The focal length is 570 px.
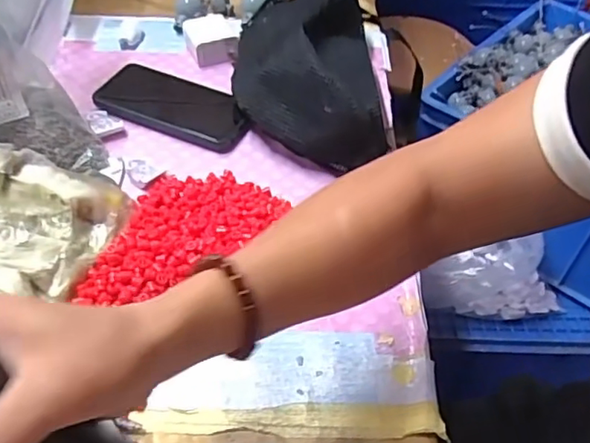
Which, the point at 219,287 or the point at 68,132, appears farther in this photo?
the point at 68,132

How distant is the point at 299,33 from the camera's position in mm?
598

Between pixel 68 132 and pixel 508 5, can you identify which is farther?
pixel 508 5

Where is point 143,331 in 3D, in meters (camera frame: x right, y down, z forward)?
(-0.064, 0.047, 0.239)

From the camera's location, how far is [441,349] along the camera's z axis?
2.949 feet

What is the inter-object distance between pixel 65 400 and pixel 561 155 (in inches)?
9.27

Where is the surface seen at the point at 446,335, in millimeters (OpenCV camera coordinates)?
(244, 185, 909)

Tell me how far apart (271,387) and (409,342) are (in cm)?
11.8

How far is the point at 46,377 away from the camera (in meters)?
0.205

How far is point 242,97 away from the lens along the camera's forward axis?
606 millimetres

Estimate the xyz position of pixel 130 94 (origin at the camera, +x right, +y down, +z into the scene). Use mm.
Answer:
(-183, -137, 655)

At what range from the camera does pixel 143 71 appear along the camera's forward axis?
27.14 inches

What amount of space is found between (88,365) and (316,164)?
392 mm

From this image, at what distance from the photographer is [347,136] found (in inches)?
21.89

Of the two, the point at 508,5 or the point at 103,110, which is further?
the point at 508,5

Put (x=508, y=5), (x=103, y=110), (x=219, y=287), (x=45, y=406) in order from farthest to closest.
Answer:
(x=508, y=5) > (x=103, y=110) > (x=219, y=287) > (x=45, y=406)

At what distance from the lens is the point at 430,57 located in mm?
1400

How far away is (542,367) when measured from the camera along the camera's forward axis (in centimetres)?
91.0

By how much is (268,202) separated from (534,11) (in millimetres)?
872

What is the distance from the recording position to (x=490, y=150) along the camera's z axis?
1.002ft

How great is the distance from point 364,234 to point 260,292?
0.222 ft

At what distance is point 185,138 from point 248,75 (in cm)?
9.2

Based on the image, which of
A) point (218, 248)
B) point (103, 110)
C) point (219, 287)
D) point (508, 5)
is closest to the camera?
point (219, 287)
